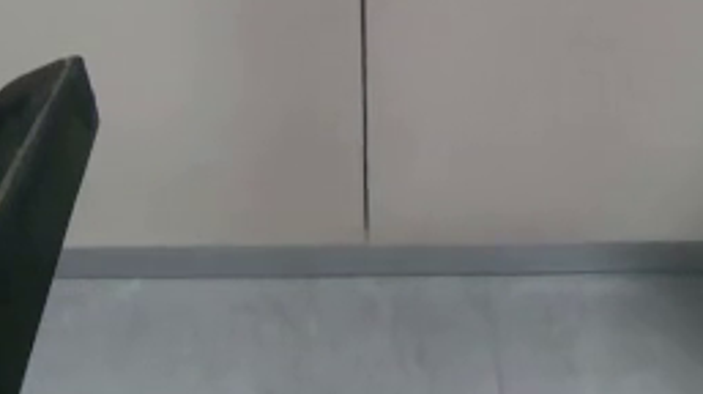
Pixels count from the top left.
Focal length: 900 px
[request] depth of the spot at (614, 337)
Answer in centimeters. Tell me briefly.
[reply] The spot at (614, 337) appears at a camera distance of 89.5cm.
[request] Depth to the spot at (666, 348), please. Answer in centimeters. Tell me briefly.
[reply] The distance between the lens and the spot at (666, 348) is 88.5cm.
[request] camera to the spot at (255, 310) distance pls
Answer in centimeters. Tell me briefly.
[reply] The camera is separated from the spot at (255, 310) by 92.0cm.
